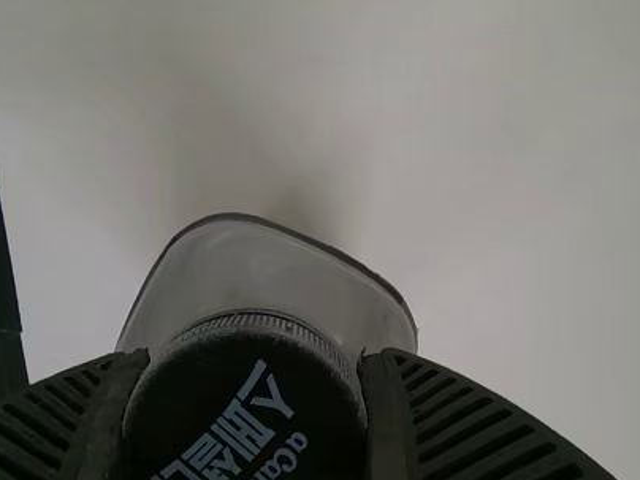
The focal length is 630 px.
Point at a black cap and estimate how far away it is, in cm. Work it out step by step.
Position in the image: (243, 438)
Edges: (124, 435), (363, 435)
Apparent size = 363 - 124 = 239 px
Actual size: about 3.6 cm
Distance = focal length * actual size / apparent size = 630 * 3.6 / 239 = 9.5 cm
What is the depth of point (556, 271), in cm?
26.7
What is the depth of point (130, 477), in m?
0.09
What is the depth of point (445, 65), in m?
0.25
